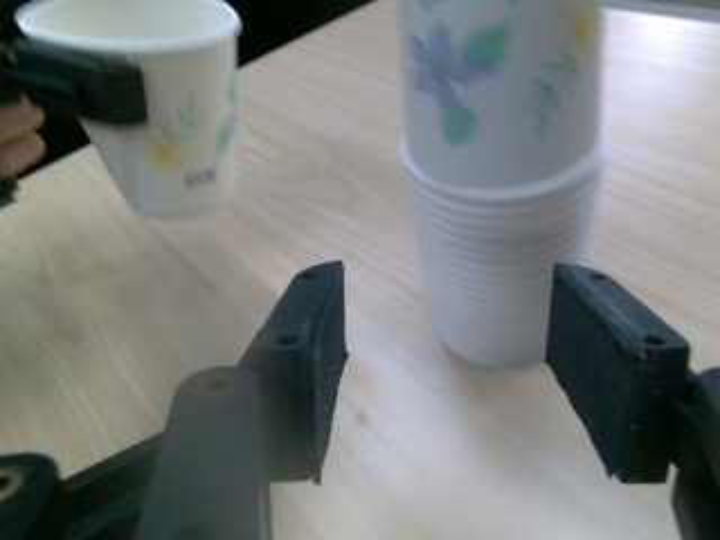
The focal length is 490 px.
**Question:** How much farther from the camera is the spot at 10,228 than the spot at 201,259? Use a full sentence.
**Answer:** How much farther the spot at 10,228 is than the spot at 201,259 from the camera: 81 millimetres.

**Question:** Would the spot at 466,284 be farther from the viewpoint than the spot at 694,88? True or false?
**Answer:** false

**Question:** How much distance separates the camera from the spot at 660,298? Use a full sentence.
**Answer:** The image puts the spot at 660,298 at a depth of 225 millimetres.

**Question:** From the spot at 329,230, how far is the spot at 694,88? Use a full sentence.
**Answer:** The spot at 329,230 and the spot at 694,88 are 284 millimetres apart.

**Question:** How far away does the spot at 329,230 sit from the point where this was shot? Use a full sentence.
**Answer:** Measured from the camera, the spot at 329,230 is 315 millimetres away.

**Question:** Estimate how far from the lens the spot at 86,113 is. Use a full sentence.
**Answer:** The camera sees the spot at 86,113 at a depth of 182 millimetres.

